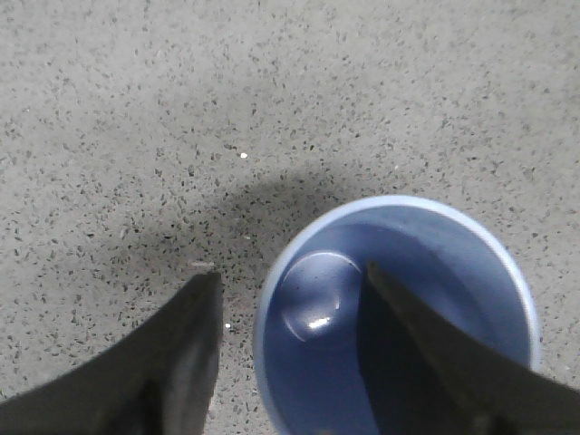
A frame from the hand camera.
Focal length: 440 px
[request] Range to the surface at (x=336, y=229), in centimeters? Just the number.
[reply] 18.5
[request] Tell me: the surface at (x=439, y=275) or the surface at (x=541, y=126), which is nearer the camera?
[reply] surface at (x=439, y=275)
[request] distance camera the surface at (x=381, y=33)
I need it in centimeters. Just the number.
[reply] 24.5
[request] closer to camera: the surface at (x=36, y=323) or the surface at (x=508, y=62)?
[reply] surface at (x=36, y=323)
